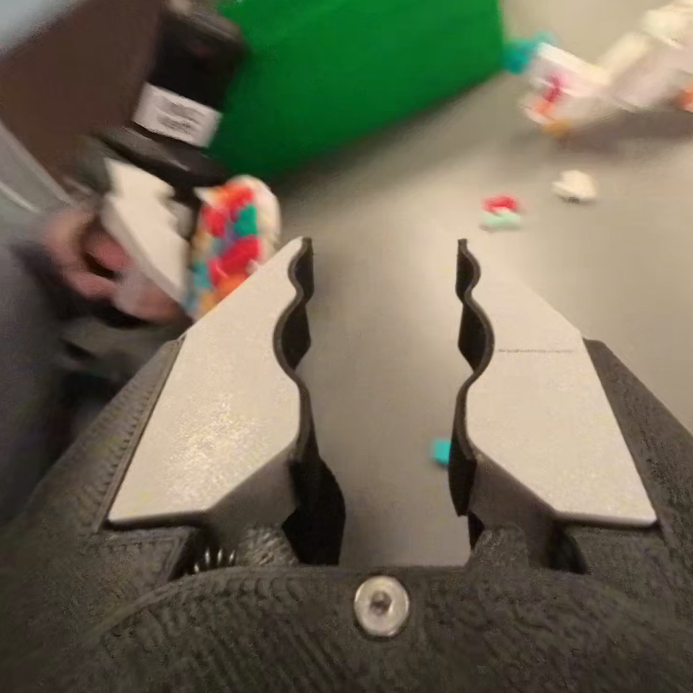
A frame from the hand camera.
Range to the green bin at <372, 19> in meters? Reply in plain English.
The green bin at <372, 19> sits 0.279 meters from the camera.
Range to the partly built white lego model at <635, 79> in meters? Reply in plain English.
The partly built white lego model at <635, 79> sits 0.206 meters from the camera.
Range to the surface at <306, 271> in meters? Reply in plain English.
The surface at <306, 271> sits 0.127 meters from the camera.
Range to the surface at <692, 30> in meters? Reply in plain English.
The surface at <692, 30> sits 0.181 meters from the camera.
